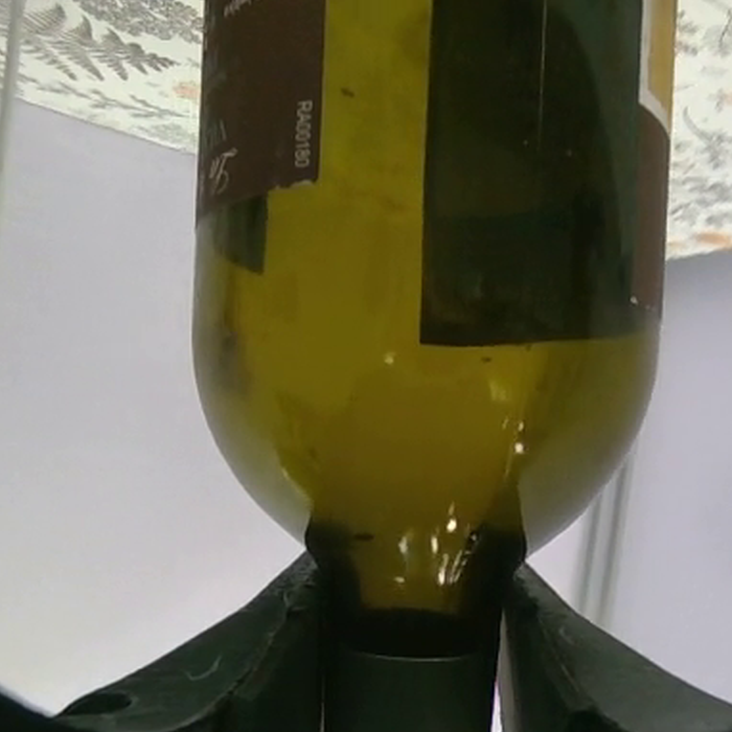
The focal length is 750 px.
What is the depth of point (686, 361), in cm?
73.0
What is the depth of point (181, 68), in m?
0.425
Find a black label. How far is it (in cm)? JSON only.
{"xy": [261, 79], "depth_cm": 10.1}
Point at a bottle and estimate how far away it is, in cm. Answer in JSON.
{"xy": [432, 190], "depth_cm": 9.6}
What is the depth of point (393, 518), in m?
0.107
